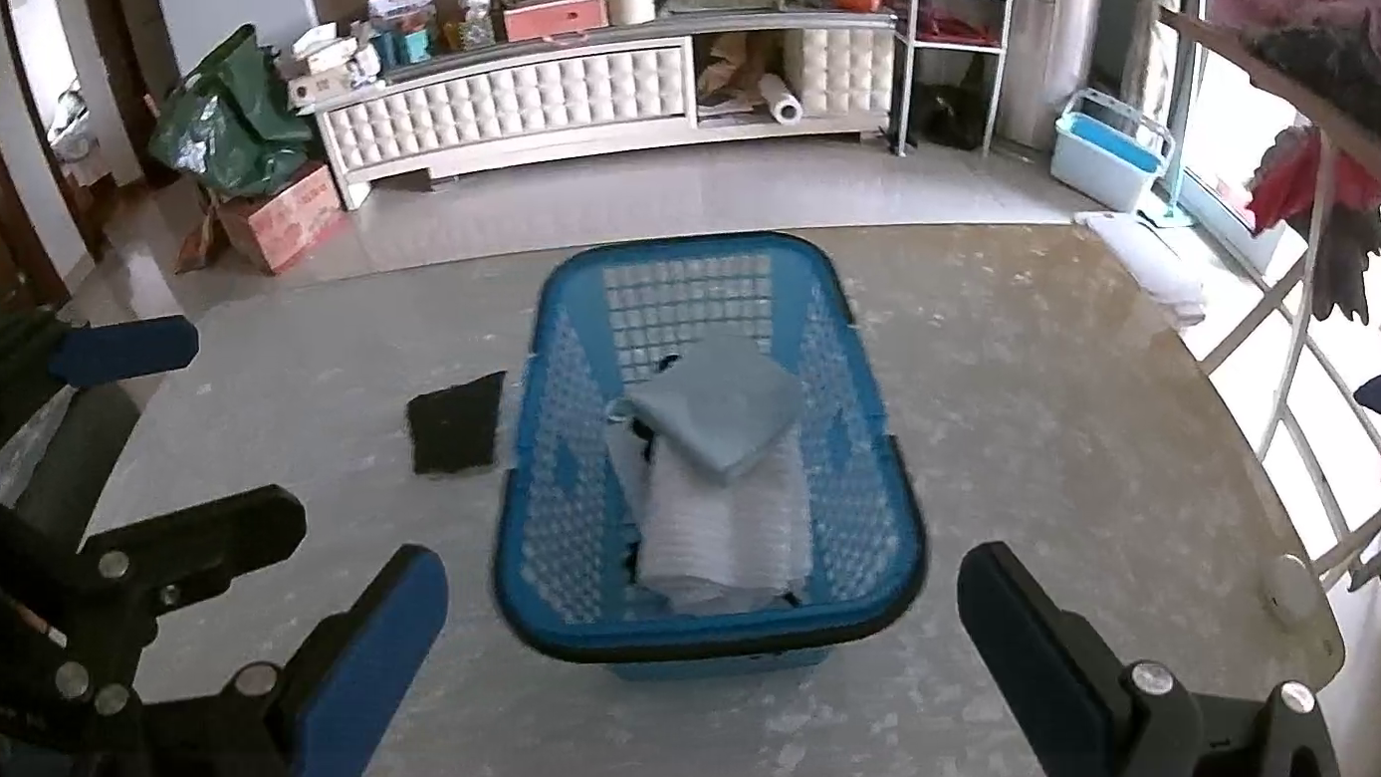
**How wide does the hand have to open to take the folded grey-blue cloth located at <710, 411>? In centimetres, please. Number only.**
6.7

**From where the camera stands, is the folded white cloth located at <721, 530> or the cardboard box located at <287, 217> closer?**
folded white cloth

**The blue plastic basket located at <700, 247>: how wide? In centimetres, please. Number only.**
17.0

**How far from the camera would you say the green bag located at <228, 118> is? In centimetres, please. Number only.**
115.6

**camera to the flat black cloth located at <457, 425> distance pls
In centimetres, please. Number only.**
43.8

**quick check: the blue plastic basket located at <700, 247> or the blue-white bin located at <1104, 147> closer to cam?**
blue plastic basket

